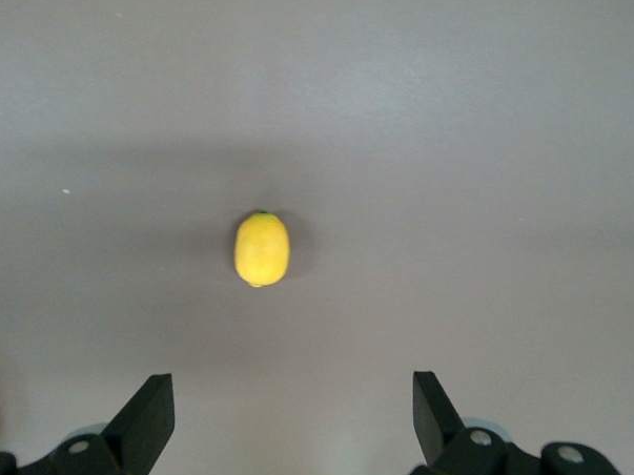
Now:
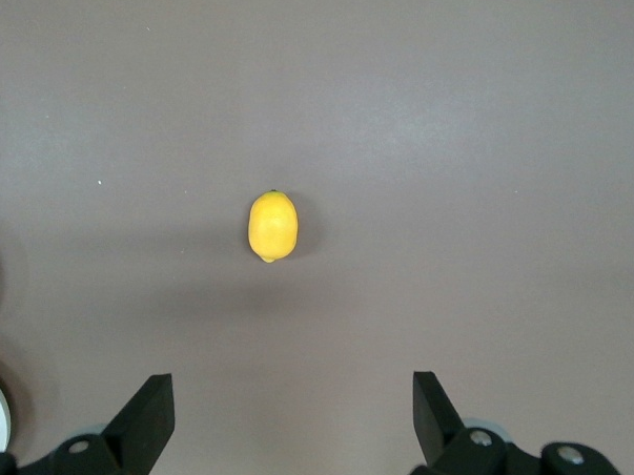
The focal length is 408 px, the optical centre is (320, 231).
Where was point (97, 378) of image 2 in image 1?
[71, 394]
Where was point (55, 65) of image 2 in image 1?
[3, 52]
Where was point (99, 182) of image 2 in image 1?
[65, 191]
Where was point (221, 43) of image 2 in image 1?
[205, 37]
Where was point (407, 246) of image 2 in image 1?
[403, 269]
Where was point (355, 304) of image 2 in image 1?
[346, 325]
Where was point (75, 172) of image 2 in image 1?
[35, 179]
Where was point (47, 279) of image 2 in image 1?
[10, 293]
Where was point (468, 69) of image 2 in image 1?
[483, 83]
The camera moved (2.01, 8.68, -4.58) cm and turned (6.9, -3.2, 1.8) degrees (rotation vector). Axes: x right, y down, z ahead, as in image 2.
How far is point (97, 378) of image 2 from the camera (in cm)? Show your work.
Match in image 1: (71, 394)
Lens distortion: small
With the camera's turn undone = (71, 394) rotated by (-6.9, 3.2, -1.8) degrees = (94, 455)
Disparity in y = 455 − 378 = 77 px
Pixels from centre = 455 − 231 = 224 px
Depth = (focal length × move down − pixels from centre × move ahead) ÷ disparity = (408 × 8.68 − 224 × (-4.58)) ÷ 77 = (3541.44 − (-1025.92)) ÷ 77 = 4567.36 ÷ 77 = 59.3 cm
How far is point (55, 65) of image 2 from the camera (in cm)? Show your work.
Match in image 1: (3, 52)
Lens distortion: small
With the camera's turn undone = (3, 52) rotated by (-6.9, 3.2, -1.8) degrees = (46, 122)
Disparity in y = 122 − 65 = 57 px
Pixels from centre = 122 − 231 = -109 px
Depth = (focal length × move down − pixels from centre × move ahead) ÷ disparity = (408 × 8.68 − (-109) × (-4.58)) ÷ 57 = (3541.44 − 499.22) ÷ 57 = 3042.22 ÷ 57 = 53.4 cm
